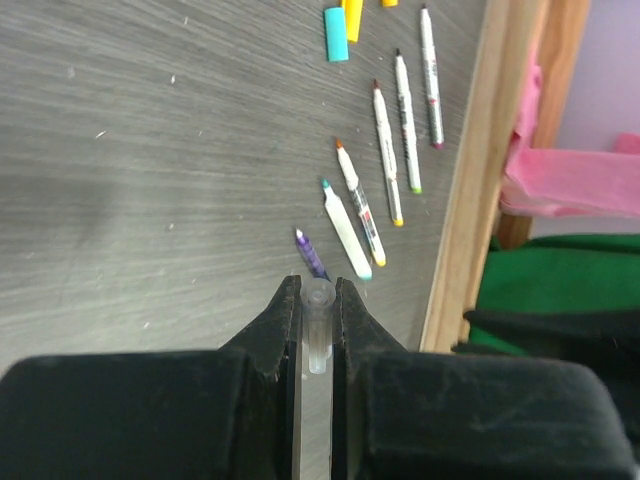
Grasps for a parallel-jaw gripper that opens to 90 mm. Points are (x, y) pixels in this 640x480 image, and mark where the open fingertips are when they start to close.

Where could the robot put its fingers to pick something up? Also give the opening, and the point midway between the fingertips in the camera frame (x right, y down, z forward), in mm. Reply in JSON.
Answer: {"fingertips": [[374, 178], [396, 158]], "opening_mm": 36, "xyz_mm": [56, -63, 336]}

